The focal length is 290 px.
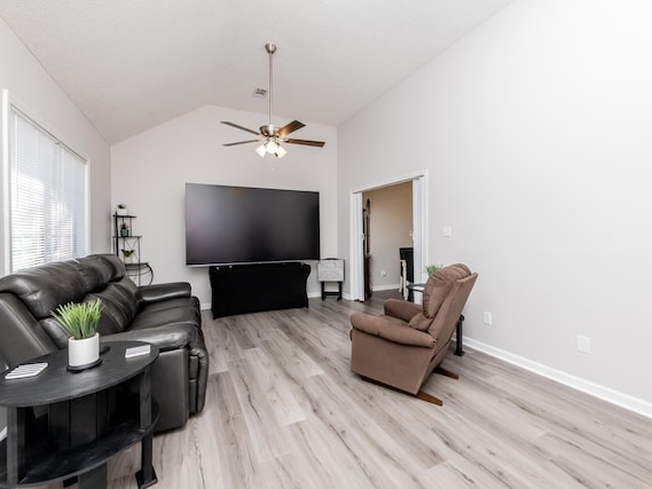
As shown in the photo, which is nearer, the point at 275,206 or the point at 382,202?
the point at 275,206

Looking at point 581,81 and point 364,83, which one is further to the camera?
point 364,83

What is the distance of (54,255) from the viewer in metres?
2.71

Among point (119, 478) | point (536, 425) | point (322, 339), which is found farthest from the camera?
point (322, 339)

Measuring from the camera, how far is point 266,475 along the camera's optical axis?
1512mm

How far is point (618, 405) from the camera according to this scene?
209 centimetres

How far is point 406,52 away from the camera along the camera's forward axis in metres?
3.45

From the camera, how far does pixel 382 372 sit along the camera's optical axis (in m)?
2.34

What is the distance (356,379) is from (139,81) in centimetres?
380

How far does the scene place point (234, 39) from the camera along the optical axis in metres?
3.25

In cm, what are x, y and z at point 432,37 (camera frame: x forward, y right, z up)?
(319, 119, 231)

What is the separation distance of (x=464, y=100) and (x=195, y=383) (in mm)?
3750

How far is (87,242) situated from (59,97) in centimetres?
158

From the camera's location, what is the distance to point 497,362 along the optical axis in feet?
9.28

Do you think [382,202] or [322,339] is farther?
[382,202]

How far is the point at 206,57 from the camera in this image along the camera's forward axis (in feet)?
11.1

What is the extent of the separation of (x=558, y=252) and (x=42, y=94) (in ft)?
14.7

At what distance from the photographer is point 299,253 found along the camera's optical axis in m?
5.20

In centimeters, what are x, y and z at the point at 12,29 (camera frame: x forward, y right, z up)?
(190, -208, 142)

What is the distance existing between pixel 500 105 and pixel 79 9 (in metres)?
3.56

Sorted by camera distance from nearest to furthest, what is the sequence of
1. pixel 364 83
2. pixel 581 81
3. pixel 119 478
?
pixel 119 478 → pixel 581 81 → pixel 364 83

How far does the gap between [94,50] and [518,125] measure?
3.80 metres

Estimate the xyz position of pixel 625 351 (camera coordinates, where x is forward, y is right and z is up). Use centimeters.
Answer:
(210, 219, -78)
